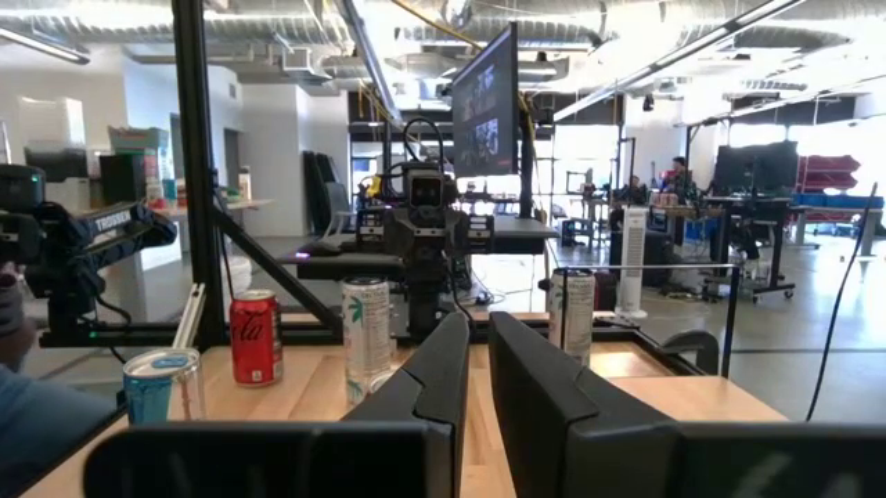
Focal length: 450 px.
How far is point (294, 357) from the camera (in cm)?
69.4
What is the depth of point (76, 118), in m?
2.063
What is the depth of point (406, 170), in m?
0.648
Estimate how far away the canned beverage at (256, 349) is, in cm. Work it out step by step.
Actual size: about 12.7 cm
Opposite edges: (252, 289), (259, 385)
Apparent size = sqrt((259 - 252)^2 + (385 - 289)^2) = 96 px
Distance from the camera = focal length * actual size / apparent size = 450 * 12.7 / 96 = 59.5 cm
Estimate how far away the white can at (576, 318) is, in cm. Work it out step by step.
Actual size: about 5.0 cm
Opposite edges: (550, 318), (593, 318)
Apparent size = 593 - 550 = 43 px
Distance from the camera = focal length * actual size / apparent size = 450 * 5.0 / 43 = 52.3 cm
